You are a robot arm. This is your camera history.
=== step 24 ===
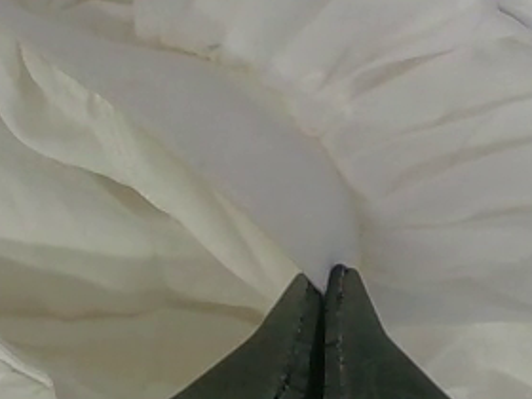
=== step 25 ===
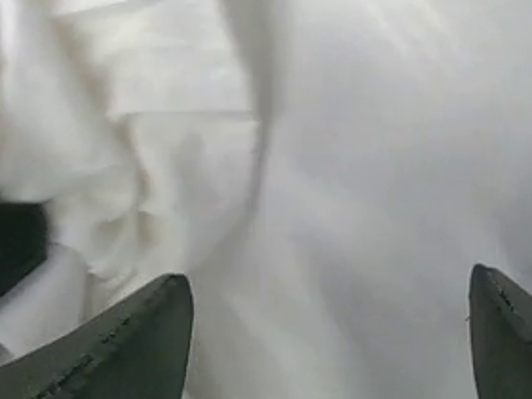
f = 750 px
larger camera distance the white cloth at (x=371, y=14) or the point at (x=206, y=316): point at (x=206, y=316)
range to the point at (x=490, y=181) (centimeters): 14.8
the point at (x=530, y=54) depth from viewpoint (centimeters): 13.4
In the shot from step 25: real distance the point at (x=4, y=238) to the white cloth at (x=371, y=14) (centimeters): 9.7
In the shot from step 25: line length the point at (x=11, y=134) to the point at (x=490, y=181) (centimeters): 10.7
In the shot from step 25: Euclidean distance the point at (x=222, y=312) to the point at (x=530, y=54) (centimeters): 10.5
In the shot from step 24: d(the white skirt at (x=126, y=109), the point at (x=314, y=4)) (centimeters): 4.4
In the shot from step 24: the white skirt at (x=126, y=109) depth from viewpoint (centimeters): 15.5
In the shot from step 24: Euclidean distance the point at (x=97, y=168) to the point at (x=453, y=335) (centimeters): 8.9
